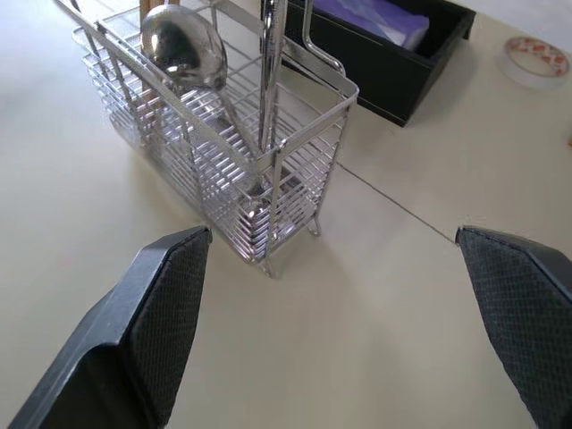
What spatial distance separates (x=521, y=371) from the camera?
0.073 m

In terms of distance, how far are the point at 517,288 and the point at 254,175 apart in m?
0.116

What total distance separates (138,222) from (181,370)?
0.783 ft

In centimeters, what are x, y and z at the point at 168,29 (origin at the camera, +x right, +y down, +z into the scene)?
(-5.9, -9.6, 18.2)

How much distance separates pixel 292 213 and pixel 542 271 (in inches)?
7.27

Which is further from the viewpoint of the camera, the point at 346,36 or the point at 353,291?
the point at 346,36

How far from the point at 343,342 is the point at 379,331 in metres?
0.029

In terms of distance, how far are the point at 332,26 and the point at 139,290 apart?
1.170 feet

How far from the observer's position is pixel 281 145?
0.162 m

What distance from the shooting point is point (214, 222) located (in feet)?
0.943

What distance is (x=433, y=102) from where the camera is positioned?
407mm

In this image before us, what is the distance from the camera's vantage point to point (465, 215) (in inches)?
12.79

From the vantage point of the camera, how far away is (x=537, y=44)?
1.571 feet

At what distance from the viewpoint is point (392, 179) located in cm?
34.1

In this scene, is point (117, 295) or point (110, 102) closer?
point (117, 295)

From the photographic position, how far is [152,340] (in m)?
0.064

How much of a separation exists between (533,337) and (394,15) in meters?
0.422

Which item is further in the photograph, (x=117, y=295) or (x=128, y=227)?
(x=128, y=227)

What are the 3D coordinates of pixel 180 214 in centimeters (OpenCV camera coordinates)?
(-8.7, 0.1, 30.2)

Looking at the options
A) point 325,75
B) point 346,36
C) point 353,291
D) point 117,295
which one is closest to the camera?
point 117,295

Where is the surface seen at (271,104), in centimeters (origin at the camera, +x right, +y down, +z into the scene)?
(-0.8, -7.2, 23.2)

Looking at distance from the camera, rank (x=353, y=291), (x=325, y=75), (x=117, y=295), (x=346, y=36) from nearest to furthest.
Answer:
(x=117, y=295) → (x=325, y=75) → (x=353, y=291) → (x=346, y=36)

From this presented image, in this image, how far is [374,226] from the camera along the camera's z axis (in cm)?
31.1
